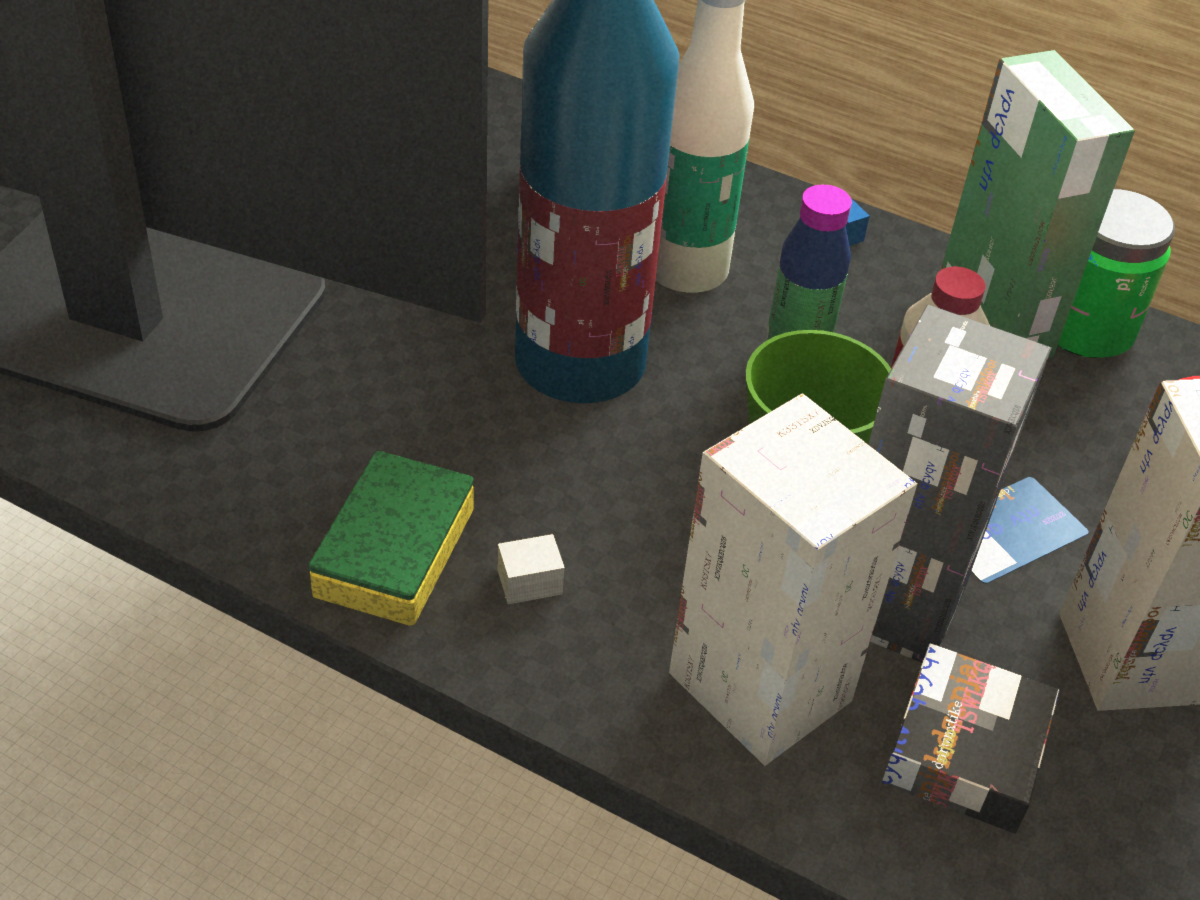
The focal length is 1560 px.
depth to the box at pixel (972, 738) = 81.4 centimetres.
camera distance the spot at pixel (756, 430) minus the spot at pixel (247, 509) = -18.1 centimetres.
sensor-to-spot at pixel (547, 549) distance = 89.3 centimetres.
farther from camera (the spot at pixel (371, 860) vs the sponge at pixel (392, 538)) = The spot at pixel (371, 860).
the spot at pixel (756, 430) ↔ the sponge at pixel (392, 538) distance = 24.2 centimetres.
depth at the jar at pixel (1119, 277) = 101.6 centimetres.
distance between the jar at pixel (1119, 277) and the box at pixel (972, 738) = 36.2 centimetres.
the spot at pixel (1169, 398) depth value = 77.0 centimetres.
